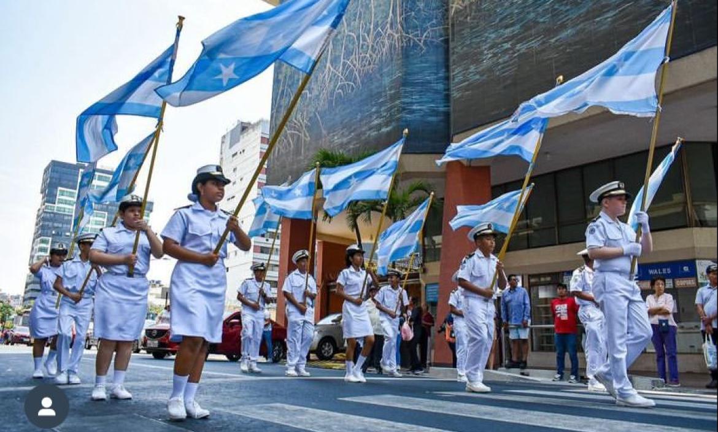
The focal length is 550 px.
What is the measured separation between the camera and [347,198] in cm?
1180

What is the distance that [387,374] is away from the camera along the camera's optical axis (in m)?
12.2

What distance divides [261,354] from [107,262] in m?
13.2

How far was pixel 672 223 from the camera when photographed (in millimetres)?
17031

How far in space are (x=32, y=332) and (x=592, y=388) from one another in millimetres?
8480

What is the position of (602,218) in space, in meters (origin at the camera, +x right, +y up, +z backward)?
(2.60, -0.03, -5.93)

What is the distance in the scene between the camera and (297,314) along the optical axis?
10.6 m

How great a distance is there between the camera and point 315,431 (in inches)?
143

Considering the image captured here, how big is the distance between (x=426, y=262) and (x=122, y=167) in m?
17.7

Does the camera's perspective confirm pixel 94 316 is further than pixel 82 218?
No

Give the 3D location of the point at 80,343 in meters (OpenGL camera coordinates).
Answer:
(-3.58, -1.64, -7.12)

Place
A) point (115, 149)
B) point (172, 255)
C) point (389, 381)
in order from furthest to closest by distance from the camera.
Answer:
point (389, 381) > point (115, 149) > point (172, 255)

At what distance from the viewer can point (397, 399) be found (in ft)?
19.5

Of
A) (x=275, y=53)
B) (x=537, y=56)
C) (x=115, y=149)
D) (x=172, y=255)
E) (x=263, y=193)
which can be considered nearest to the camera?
(x=172, y=255)

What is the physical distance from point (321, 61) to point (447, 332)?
16.0 m

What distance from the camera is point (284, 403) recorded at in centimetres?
526

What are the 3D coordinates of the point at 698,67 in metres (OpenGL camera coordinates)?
(7.34, 3.21, -12.02)

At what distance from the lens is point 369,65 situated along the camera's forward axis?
2286cm

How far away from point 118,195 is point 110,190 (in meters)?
1.14

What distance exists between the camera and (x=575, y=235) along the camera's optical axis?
19562 millimetres

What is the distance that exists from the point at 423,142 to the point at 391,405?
49.5 feet

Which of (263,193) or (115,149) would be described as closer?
(115,149)

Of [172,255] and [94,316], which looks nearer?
[172,255]
